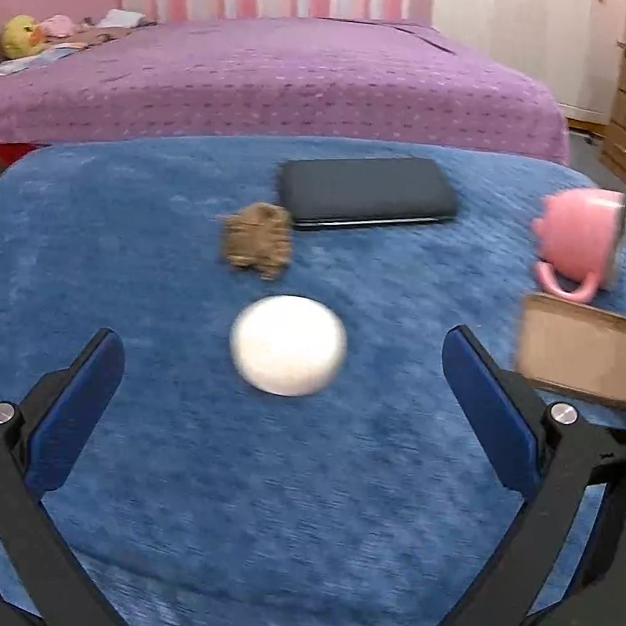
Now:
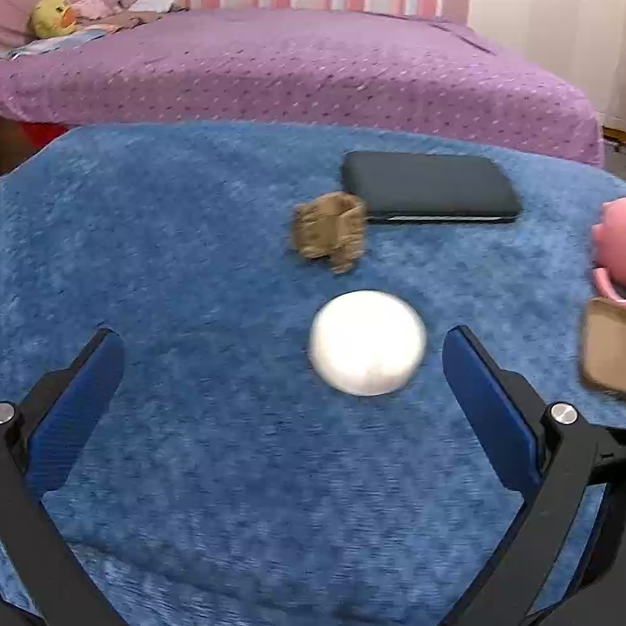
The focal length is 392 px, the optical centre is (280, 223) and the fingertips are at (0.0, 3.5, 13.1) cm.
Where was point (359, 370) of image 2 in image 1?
[279, 371]
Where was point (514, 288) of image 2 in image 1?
[447, 286]
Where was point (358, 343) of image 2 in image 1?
[278, 346]
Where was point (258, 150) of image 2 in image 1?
[201, 164]
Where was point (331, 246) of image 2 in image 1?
[257, 254]
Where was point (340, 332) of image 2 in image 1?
[258, 336]
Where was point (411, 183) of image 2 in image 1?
[344, 189]
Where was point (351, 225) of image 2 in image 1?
[275, 233]
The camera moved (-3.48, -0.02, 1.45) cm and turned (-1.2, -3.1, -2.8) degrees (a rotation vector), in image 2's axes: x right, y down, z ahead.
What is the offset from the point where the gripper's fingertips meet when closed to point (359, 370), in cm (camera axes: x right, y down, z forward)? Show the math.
Same point in image 1: (279, 371)
Lens distortion: too large to triangulate
Depth by eye ≈ 17.9 cm
Right of the camera ≈ 3.9 cm
Down from the camera ≈ 7.2 cm
Offset = (right, down, depth) - fingertips = (3.9, 7.2, 17.9) - (0.0, 3.5, 13.1) = (3.9, 3.7, 4.8) cm
Between the fingers? no
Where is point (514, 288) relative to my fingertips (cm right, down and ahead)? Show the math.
Same point in image 1: (447, 286)
Lens distortion: too large to triangulate
Depth by eye ≈ 23.5 cm
Right of the camera ≈ 16.3 cm
Down from the camera ≈ 4.5 cm
Offset = (right, down, depth) - fingertips = (16.3, 4.5, 23.5) - (0.0, 3.5, 13.1) = (16.3, 1.0, 10.4) cm
Between the fingers? no
